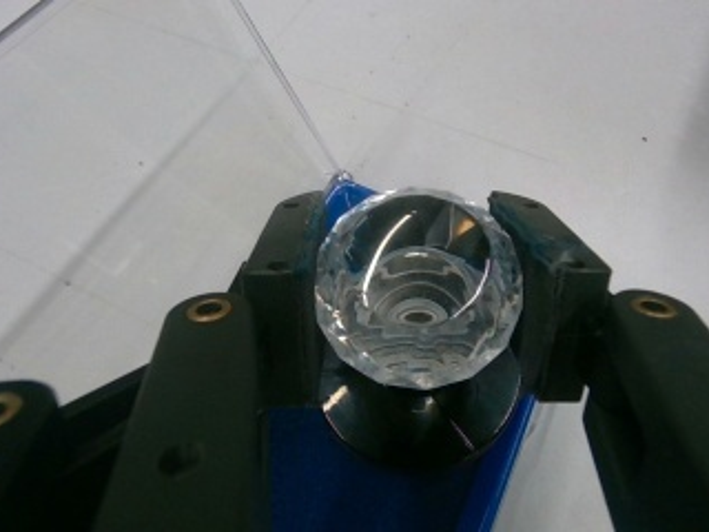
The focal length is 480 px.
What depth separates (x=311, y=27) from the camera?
225 mm

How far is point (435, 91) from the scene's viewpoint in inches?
7.89

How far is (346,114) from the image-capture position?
0.650 feet

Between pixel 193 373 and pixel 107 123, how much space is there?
0.178 meters

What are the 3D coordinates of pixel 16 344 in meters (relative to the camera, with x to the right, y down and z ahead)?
(-0.109, 0.025, 0.161)

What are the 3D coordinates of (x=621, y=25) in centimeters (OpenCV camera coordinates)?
(12.3, -11.1, 21.2)

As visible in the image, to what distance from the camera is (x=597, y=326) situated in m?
0.079

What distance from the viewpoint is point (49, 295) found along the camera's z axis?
16.9 cm

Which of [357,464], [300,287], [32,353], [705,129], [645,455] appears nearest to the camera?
[645,455]

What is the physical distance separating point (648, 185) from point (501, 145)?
5.6cm

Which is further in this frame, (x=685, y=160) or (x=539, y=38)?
(x=539, y=38)

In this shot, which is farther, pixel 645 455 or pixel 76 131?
pixel 76 131

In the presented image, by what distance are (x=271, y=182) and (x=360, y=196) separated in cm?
4.3

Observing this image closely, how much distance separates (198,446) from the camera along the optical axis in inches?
2.12

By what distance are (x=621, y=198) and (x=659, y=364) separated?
0.127 m

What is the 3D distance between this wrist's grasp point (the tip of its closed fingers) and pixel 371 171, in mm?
83

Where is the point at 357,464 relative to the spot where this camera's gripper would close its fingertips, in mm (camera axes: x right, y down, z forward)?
(-10, 55, 15)

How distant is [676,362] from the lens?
0.204 ft

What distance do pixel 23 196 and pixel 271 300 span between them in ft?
0.526

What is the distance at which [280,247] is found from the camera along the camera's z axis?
8.8 cm

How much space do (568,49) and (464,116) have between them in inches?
2.47

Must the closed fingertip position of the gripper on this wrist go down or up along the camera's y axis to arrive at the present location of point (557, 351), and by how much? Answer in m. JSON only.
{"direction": "down", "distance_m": 0.019}

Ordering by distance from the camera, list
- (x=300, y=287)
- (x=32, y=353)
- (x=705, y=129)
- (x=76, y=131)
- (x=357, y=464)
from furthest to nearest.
(x=76, y=131) > (x=705, y=129) > (x=32, y=353) > (x=357, y=464) > (x=300, y=287)

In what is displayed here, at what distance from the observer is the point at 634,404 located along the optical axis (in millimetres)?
64

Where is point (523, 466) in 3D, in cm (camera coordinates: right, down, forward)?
(4.7, 5.6, 13.1)

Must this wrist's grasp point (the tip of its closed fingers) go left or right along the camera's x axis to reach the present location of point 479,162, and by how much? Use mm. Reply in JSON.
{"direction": "right", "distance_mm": 37}

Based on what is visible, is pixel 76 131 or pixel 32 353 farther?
pixel 76 131
